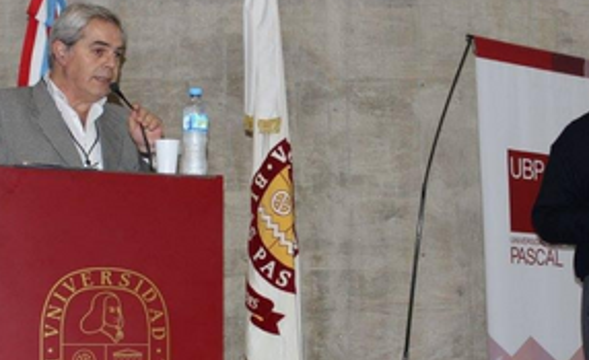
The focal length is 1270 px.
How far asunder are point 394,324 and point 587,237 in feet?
5.53

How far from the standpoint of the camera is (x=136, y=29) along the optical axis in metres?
5.66

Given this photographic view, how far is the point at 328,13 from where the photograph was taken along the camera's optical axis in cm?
571

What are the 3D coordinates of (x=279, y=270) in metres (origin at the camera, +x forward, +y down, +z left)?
(4.72, 0.34, 0.06)

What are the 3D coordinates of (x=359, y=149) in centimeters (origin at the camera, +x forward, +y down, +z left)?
(565, -14, -29)

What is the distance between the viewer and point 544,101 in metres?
5.10

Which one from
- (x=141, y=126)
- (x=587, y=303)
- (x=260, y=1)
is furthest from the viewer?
(x=260, y=1)

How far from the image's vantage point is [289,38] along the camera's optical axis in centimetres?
569

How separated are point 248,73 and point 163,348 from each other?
2.33 metres

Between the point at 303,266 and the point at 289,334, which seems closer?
the point at 289,334

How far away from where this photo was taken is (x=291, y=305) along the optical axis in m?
4.73

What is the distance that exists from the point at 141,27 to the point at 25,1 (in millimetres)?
516

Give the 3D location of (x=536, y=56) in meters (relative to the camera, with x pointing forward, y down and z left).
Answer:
(5.09, -0.49, -0.96)

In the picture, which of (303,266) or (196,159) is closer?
(196,159)

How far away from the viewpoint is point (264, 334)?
15.4 ft

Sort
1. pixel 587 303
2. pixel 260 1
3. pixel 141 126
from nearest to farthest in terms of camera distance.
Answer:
pixel 141 126
pixel 587 303
pixel 260 1

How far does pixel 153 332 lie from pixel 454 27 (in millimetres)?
3349

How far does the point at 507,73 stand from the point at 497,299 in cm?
89

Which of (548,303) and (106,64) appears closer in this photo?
(106,64)

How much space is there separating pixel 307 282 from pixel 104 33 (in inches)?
93.5

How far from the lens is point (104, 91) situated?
3.40 meters

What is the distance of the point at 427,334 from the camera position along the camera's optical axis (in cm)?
556

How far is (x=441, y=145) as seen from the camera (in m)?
5.69
